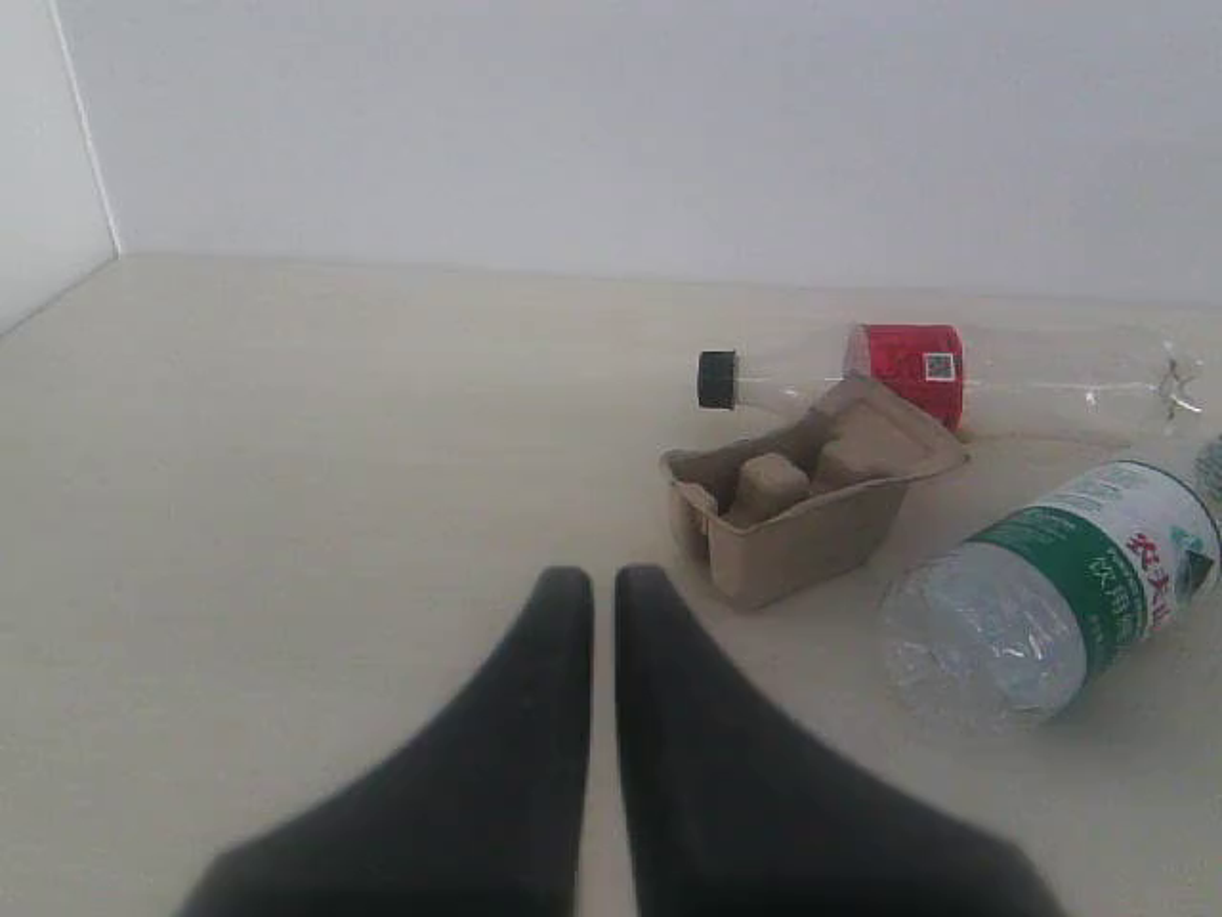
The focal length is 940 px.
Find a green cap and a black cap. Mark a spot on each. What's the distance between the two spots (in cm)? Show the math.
Green cap: at (1211, 467), depth ≈ 47.6 cm
Black cap: at (716, 379), depth ≈ 50.5 cm
Gap in the image plane ≈ 24.8 cm
Depth gap = 50.5 − 47.6 = 2.9 cm
Total distance = √(gap in the image plane² + depth gap²) = √(24.8² + 2.9²) = 25.0 cm
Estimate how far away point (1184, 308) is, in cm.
66.2
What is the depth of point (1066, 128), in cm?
60.5
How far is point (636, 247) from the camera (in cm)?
68.4
